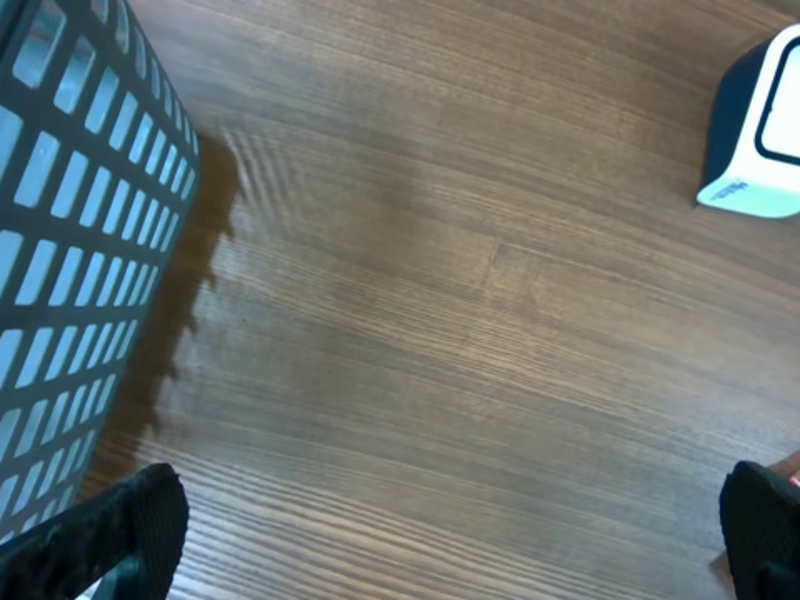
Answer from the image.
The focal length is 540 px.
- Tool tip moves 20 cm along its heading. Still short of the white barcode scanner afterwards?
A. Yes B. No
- A.
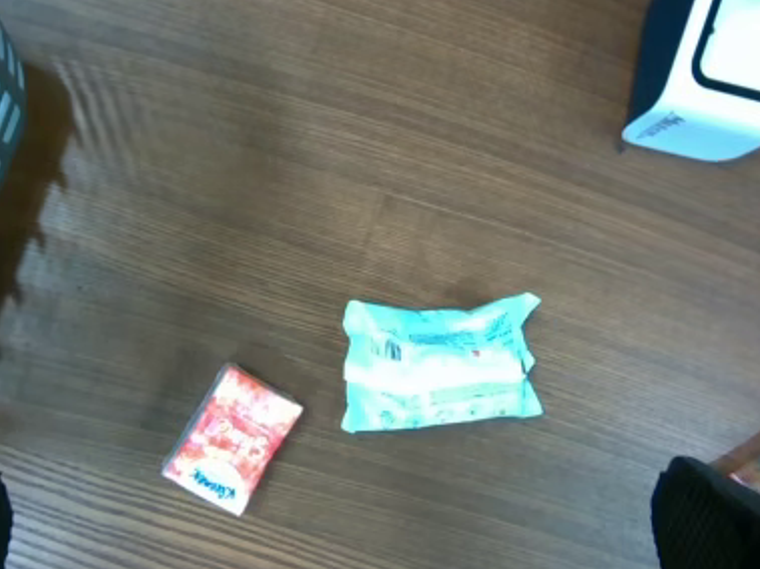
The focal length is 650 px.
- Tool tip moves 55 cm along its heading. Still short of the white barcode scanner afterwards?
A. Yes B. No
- B.
